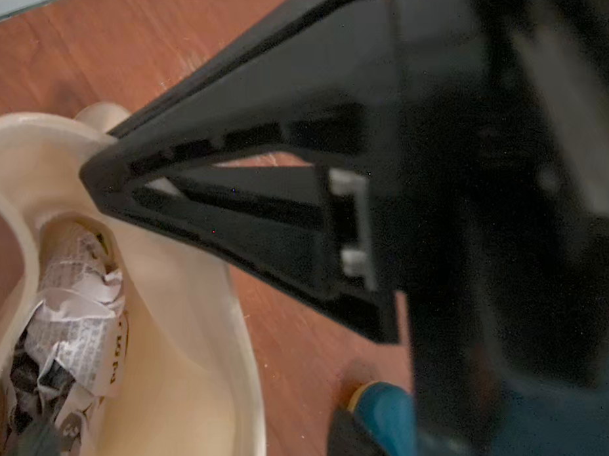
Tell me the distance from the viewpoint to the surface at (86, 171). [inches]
4.5 inches.

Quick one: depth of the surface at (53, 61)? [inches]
14.4 inches.

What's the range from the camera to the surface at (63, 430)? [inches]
6.1 inches.

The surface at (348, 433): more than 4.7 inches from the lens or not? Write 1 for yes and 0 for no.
0

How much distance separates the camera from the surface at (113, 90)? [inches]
15.4 inches.

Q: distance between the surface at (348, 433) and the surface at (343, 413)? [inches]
0.4 inches.

